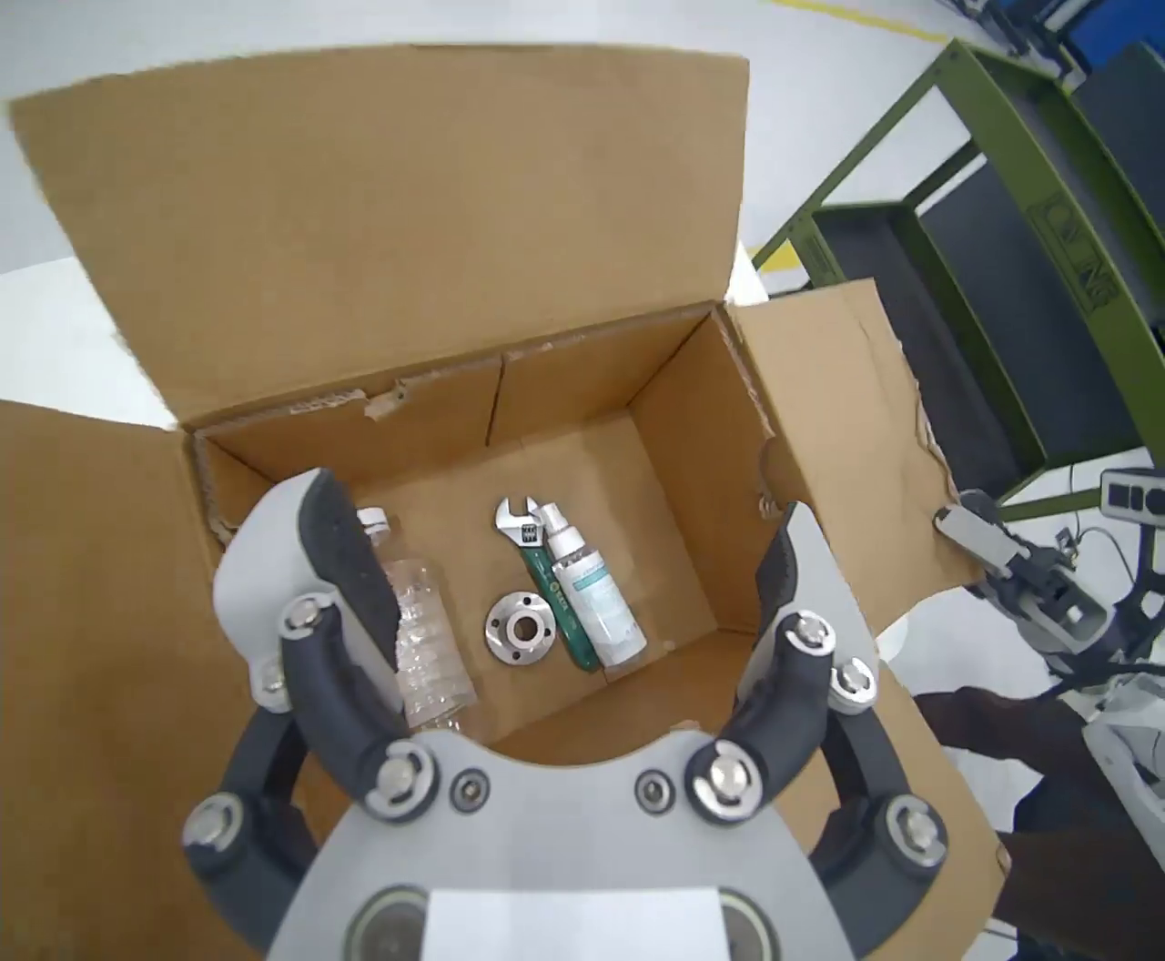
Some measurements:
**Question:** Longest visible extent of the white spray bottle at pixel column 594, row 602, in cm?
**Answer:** 13.5 cm

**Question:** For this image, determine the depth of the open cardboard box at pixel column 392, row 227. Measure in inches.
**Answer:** 7.0 in

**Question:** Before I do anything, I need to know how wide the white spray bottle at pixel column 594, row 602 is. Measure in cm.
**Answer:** 4.0 cm

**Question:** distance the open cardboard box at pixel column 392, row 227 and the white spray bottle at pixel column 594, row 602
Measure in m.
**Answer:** 0.264 m

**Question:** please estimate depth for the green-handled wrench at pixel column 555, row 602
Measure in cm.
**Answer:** 35.0 cm

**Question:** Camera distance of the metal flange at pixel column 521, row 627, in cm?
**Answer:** 33.8 cm

